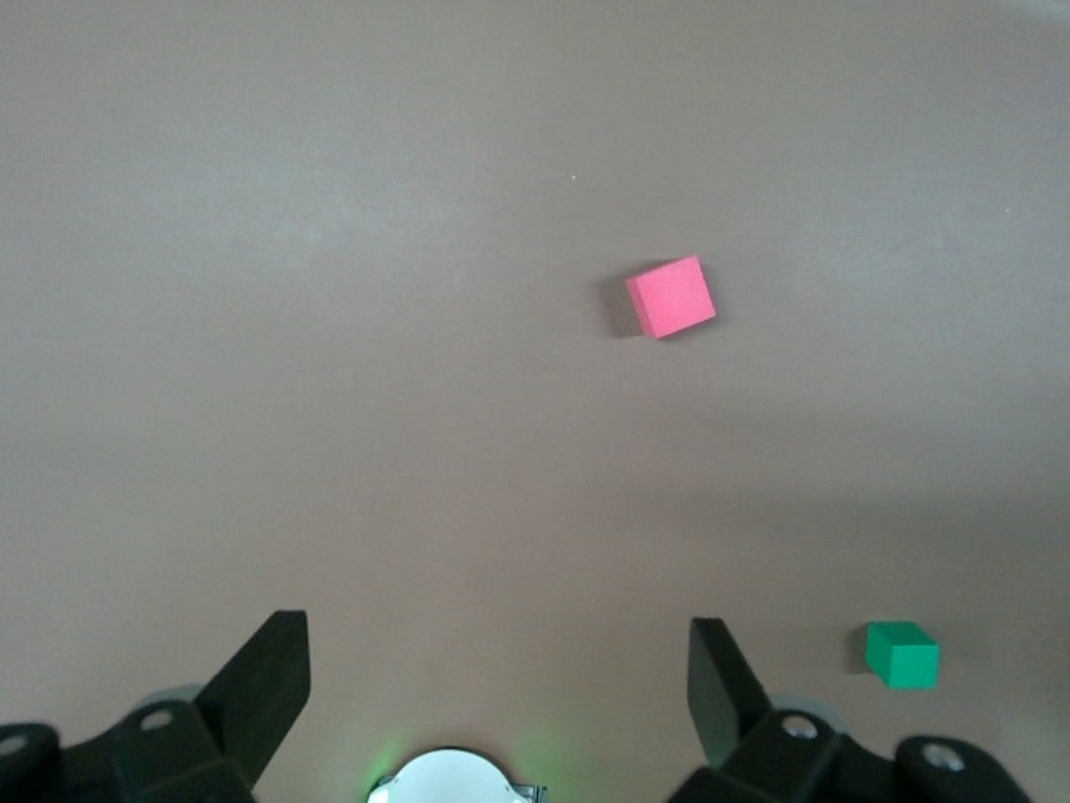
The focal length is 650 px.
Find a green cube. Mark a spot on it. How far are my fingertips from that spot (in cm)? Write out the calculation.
Where the fingertips would meet: at (499, 653), depth ≈ 16.4 cm
Green cube: at (900, 653), depth ≈ 66.9 cm
Forward = object depth − fingertip depth = 66.9 − 16.4 = 50.5 cm
Right of the fingertips ≈ 38.5 cm
Down from the fingertips ≈ 19.2 cm
Distance = √(forward² + right² + down²) = √(50.5² + 38.5² + 19.2²) = 66.3 cm
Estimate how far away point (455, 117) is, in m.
0.62
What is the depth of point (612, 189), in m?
0.63
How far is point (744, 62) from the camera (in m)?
0.61
